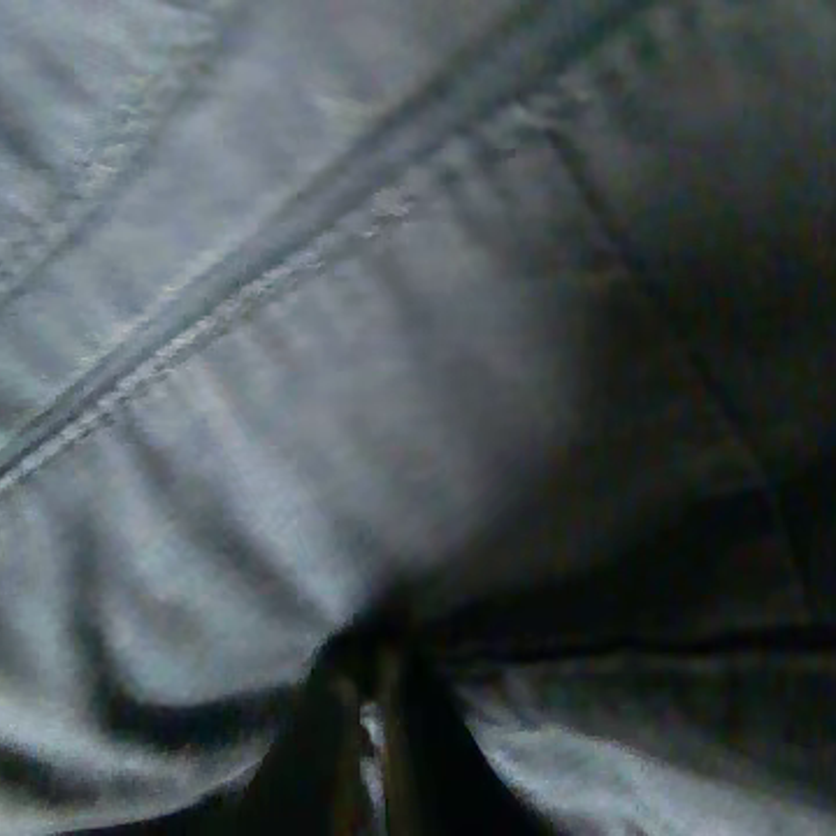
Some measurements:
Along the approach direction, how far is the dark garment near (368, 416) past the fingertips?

18 millimeters

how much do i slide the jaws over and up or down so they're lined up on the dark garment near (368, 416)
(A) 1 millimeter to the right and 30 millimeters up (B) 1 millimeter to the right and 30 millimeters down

(A)

